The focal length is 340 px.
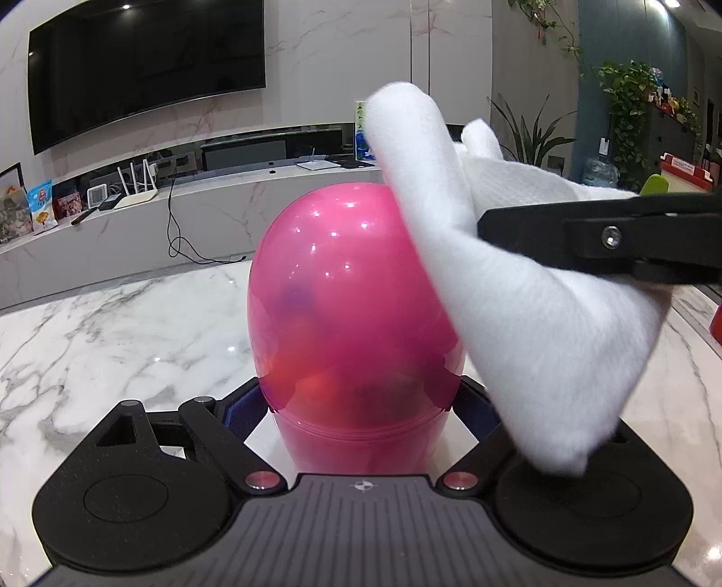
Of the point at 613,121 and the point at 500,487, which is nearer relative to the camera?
the point at 500,487

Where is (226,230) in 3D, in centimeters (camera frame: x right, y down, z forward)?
(-55.9, -29.8, 128.8)

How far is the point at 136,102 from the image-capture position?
1.01 meters

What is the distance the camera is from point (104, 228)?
3.573ft

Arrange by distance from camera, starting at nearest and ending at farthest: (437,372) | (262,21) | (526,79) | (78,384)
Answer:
(437,372), (78,384), (262,21), (526,79)

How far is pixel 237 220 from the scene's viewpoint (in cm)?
128.3

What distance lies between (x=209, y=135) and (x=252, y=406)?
1.55 m

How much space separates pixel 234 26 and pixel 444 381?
1555 millimetres

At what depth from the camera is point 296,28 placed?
1.11 metres

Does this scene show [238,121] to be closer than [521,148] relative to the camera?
Yes

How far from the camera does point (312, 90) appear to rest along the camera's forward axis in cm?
130.0

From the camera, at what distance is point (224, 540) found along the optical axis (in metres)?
0.04

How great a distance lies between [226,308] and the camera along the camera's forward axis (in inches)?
12.67

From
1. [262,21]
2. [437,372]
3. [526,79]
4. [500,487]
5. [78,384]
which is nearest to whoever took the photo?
[500,487]

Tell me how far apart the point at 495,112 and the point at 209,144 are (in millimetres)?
1505

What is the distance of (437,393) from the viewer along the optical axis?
4.09 inches

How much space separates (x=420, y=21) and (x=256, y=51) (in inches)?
32.09

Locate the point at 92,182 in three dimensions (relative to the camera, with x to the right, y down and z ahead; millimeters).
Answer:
(-1311, -586, 1164)

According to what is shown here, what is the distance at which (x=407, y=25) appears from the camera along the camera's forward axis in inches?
47.77

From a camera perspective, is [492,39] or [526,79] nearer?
[492,39]

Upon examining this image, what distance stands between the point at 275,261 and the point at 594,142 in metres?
2.63

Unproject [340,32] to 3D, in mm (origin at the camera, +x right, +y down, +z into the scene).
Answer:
(-104, -1235, 1171)

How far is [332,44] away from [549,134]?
1.19 metres
